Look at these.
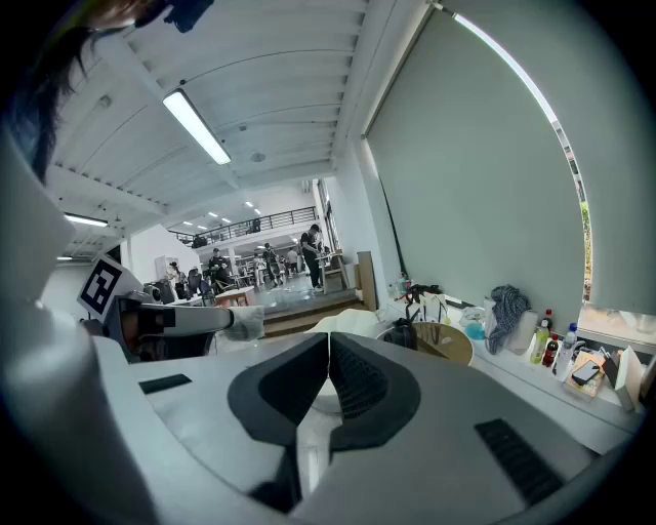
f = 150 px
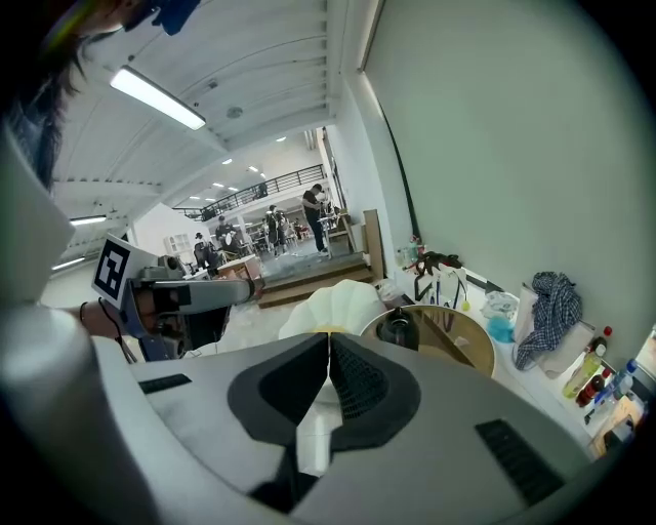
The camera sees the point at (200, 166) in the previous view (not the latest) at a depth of 1.85 meters.
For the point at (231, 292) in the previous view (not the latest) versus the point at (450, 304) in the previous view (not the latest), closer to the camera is the point at (450, 304) in the previous view (not the latest).
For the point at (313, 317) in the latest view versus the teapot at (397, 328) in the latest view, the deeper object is the point at (313, 317) in the latest view.
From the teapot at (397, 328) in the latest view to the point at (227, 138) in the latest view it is 3.42 meters.
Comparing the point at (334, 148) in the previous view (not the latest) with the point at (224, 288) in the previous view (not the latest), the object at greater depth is the point at (224, 288) in the previous view (not the latest).
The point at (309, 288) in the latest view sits 2.38 meters from the camera.
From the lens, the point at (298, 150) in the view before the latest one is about 2.29 meters away.
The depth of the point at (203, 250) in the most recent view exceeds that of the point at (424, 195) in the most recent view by 2.36 meters.
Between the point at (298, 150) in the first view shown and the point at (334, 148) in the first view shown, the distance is 0.63 meters.
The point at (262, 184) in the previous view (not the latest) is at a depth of 2.69 meters.
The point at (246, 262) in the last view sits 2.46 meters from the camera.
